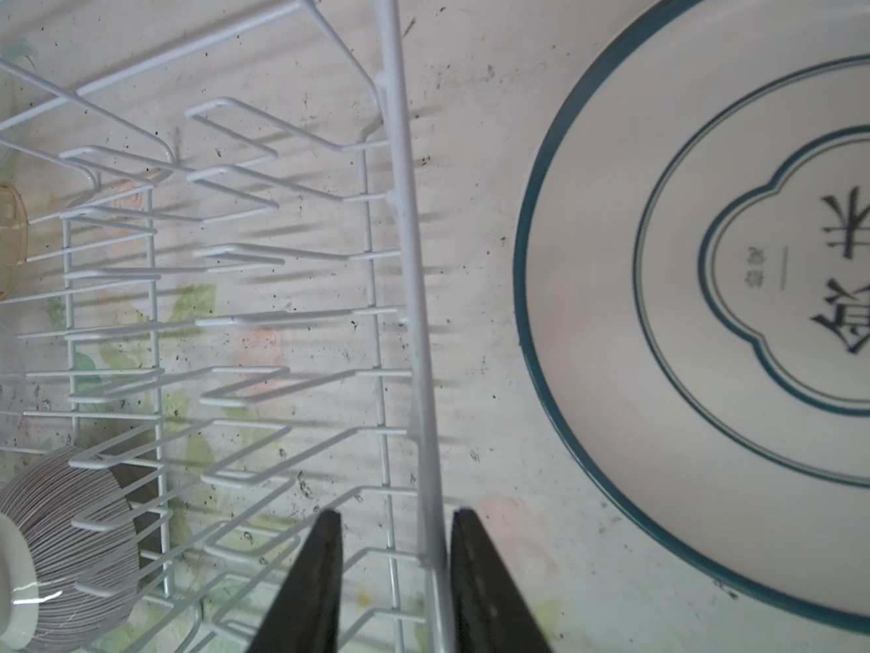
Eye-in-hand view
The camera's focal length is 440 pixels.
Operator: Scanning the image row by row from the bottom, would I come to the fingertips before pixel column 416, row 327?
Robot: yes
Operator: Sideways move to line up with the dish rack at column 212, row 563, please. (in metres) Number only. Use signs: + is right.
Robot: -0.111
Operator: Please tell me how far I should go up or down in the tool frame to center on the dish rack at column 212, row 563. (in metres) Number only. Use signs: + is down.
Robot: 0.181
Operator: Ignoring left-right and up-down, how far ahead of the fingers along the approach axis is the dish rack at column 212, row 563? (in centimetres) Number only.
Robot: 11.0
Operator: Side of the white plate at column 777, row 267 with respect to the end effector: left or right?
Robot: right
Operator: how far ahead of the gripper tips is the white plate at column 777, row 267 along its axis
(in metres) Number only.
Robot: 0.066
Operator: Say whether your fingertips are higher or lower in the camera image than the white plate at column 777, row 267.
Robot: lower
